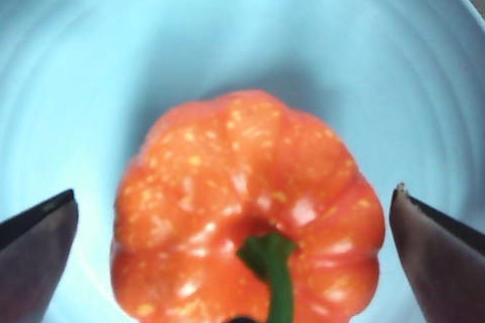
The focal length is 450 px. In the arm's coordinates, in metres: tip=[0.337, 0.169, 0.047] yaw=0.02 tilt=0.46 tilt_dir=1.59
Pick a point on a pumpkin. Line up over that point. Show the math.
Pumpkin: pixel (252, 260)
Spot straight below the gripper: (234, 201)
Gap right in the image ≈ 0.004 m
Gap up in the image ≈ -0.010 m
Image right, in the arm's axes = (cos(yaw), sin(yaw)) = (cos(0.02), sin(0.02)) = (1.000, 0.020)
Image up, in the arm's axes = (-sin(yaw), cos(yaw)) = (-0.020, 1.000)
Move = gap right * image right + gap up * image up = 0.004 * (1.000, 0.020) + (-0.010) * (-0.020, 1.000) = (0.004, -0.010) m
Target = tip + move = (0.337, 0.169) + (0.004, -0.010) = (0.341, 0.159) m
Length of the move = sqrt(0.004^2 + (-0.010)^2) = 0.011 m
Lined up before the move (within 0.02 m)? 0.011 < 0.02, so yes
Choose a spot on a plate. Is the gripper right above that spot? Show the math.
Plate: pixel (37, 55)
Spot straight below the gripper: (234, 201)
Gap right in the image ≈ -0.070 m
Gap up in the image ≈ 0.048 m
Image right, in the arm's axes = (cos(yaw), sin(yaw)) = (cos(0.02), sin(0.02)) = (1.000, 0.020)
Image up, in the arm's axes = (-sin(yaw), cos(yaw)) = (-0.020, 1.000)
Move = gap right * image right + gap up * image up = -0.070 * (1.000, 0.020) + 0.048 * (-0.020, 1.000) = (-0.071, 0.047) m
Target = tip + move = (0.337, 0.169) + (-0.071, 0.047) = (0.266, 0.216) m
Length of the move = sqrt((-0.071)^2 + 0.047^2) = 0.085 m
Lined up (within 0.02 m)? 0.085 >= 0.02, so no
